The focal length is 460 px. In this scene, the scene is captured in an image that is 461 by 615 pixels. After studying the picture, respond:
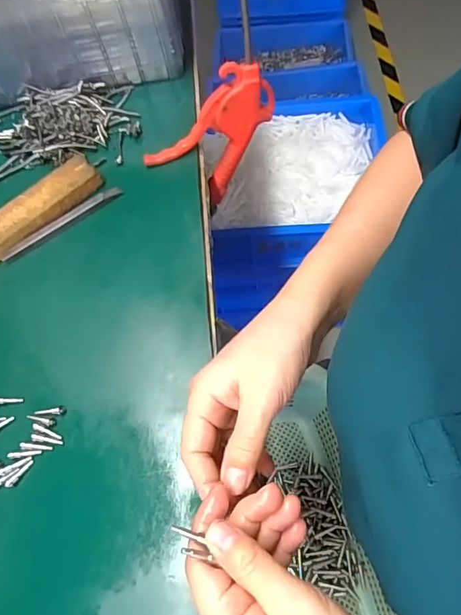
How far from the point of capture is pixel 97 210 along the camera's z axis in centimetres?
43.4

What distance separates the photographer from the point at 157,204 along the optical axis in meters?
0.438

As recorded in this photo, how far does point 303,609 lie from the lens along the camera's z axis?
0.196m

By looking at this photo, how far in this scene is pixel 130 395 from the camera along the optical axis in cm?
35.8

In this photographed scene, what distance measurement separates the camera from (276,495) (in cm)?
24.1

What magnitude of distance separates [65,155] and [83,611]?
38.9cm

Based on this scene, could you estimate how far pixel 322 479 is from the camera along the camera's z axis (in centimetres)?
43.5

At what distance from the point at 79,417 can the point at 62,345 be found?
0.210 feet

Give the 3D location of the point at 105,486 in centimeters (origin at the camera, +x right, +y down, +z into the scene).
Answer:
(-9.0, 13.0, 32.7)

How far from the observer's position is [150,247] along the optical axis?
414mm

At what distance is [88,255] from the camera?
1.352 ft

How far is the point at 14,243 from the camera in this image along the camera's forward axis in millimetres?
419

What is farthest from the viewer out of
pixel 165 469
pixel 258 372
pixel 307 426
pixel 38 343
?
pixel 307 426

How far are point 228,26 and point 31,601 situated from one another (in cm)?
151.9

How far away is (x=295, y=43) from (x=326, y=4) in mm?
123

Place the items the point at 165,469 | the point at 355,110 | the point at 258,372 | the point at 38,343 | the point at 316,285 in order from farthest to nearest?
1. the point at 355,110
2. the point at 38,343
3. the point at 165,469
4. the point at 316,285
5. the point at 258,372

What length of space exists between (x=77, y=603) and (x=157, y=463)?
10.5 cm

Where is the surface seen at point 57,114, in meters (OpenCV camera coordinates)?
(-0.165, -0.182, 0.465)

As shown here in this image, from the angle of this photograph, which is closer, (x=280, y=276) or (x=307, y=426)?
(x=307, y=426)

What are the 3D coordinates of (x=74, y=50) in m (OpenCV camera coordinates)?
(-0.144, -0.235, 0.456)

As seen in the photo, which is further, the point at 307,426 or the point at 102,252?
the point at 307,426

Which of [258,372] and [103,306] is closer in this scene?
[258,372]

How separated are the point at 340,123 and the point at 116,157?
0.590 meters
